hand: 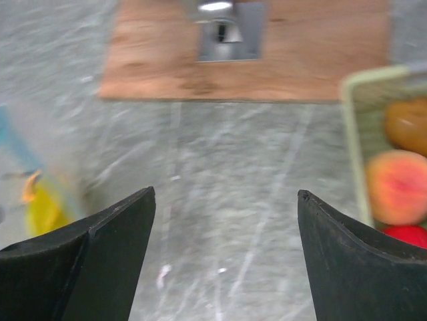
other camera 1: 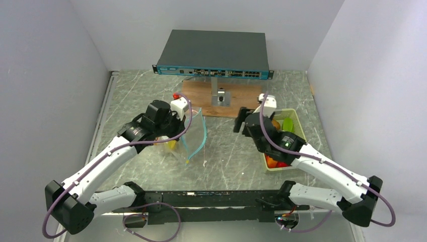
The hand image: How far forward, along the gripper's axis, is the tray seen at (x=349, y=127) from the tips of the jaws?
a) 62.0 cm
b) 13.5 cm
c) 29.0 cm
b
